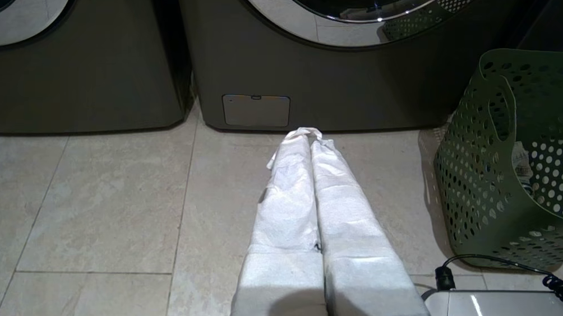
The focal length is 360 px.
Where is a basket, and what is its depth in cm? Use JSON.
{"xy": [534, 161], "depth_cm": 84.6}
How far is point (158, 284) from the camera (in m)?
0.742
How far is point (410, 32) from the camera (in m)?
0.707
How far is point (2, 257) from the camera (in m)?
0.766
